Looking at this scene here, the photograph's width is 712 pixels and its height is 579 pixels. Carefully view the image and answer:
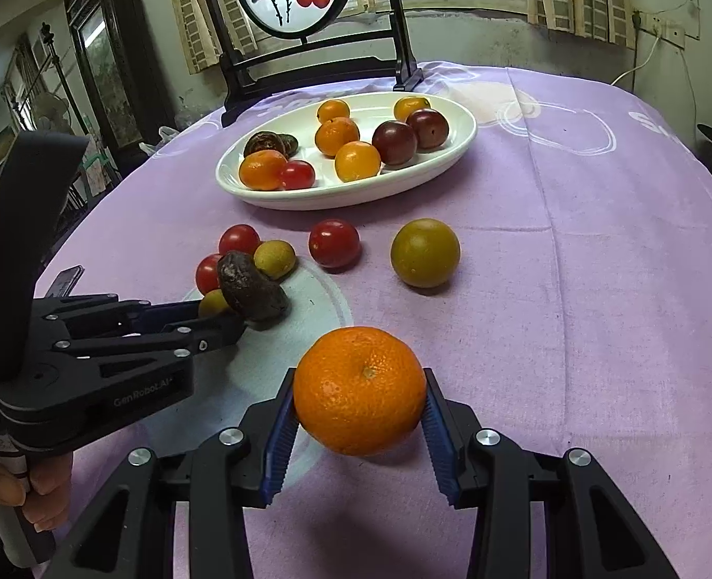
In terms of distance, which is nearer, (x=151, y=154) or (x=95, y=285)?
(x=95, y=285)

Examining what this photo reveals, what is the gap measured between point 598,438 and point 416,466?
0.282ft

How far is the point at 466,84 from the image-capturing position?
0.392 metres

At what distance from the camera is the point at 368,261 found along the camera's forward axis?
204mm

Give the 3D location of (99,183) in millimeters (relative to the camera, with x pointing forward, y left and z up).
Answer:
(1405, 1561, 652)

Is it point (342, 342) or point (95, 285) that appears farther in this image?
point (95, 285)

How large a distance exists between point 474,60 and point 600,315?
1.067 metres

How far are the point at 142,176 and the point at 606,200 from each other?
2.052ft

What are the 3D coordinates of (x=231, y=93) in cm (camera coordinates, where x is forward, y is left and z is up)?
(51.5, 24.8, 38.9)

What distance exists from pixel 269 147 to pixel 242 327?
0.627 ft

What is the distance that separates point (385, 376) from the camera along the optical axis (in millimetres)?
96

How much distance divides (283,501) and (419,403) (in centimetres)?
8.1

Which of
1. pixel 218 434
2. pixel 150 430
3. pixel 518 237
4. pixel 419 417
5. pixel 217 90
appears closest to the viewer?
pixel 218 434

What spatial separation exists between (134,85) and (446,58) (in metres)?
1.394

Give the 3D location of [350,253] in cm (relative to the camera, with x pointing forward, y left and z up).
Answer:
(19.3, 0.3, 2.2)

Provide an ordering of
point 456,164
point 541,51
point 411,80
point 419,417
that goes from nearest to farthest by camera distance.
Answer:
1. point 419,417
2. point 456,164
3. point 411,80
4. point 541,51

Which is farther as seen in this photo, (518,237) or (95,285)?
(95,285)

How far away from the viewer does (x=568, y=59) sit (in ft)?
2.161

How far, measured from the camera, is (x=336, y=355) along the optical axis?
100mm

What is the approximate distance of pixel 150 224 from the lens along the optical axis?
0.318 meters

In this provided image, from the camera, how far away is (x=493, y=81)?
38.6 centimetres

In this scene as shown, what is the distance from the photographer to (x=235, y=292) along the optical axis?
16.4 centimetres

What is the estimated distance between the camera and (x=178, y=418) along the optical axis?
0.502 ft
